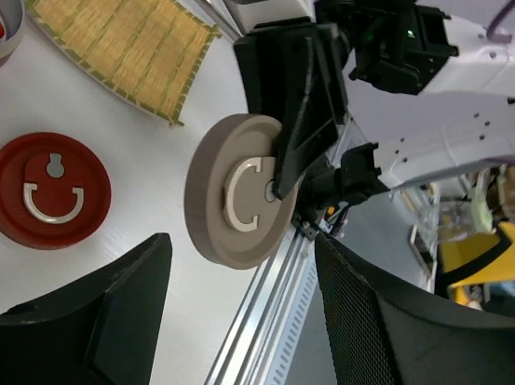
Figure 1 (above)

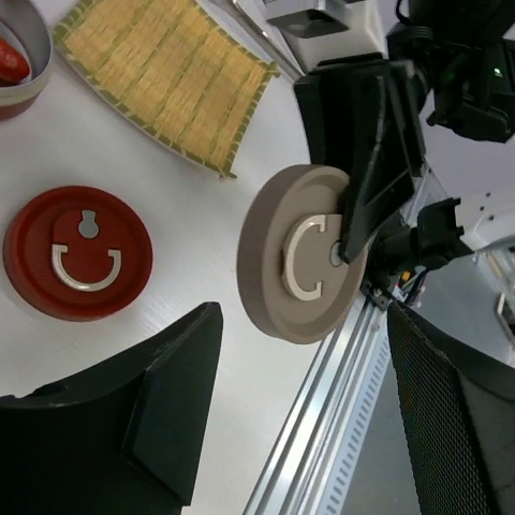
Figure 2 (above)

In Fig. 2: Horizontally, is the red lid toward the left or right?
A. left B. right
A
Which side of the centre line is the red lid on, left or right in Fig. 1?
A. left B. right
A
